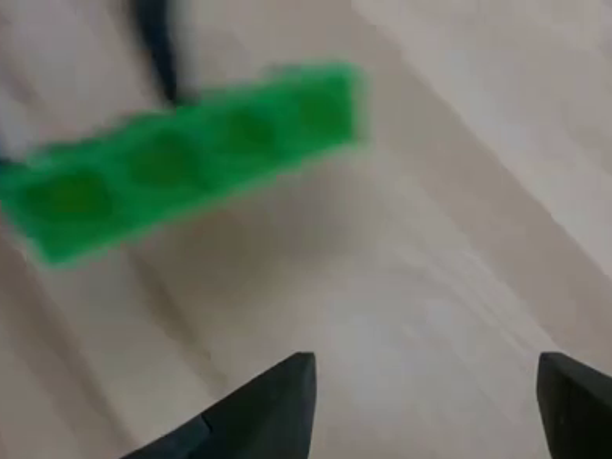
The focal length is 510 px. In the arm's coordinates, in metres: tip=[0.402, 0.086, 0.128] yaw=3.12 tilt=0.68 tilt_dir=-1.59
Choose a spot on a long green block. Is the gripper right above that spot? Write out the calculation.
Long green block: pixel (103, 186)
Going straight down, the gripper lands at: (401, 412)
Gap right in the image ≈ -0.108 m
Gap up in the image ≈ 0.071 m
Image right, in the arm's axes = (cos(yaw), sin(yaw)) = (cos(3.12), sin(3.12)) = (-1.000, 0.022)
Image up, in the arm's axes = (-sin(yaw), cos(yaw)) = (-0.022, -1.000)
Move = gap right × image right + gap up × image up = -0.108 × (-1.000, 0.022) + 0.071 × (-0.022, -1.000) = (0.106, -0.073) m
Target = tip + move = (0.402, 0.086) + (0.106, -0.073) = (0.508, 0.013) m
Distance to move = √(0.106² + (-0.073)²) = 0.129 m
Lined up (within 0.02 m)? 0.129 ≥ 0.02, so no
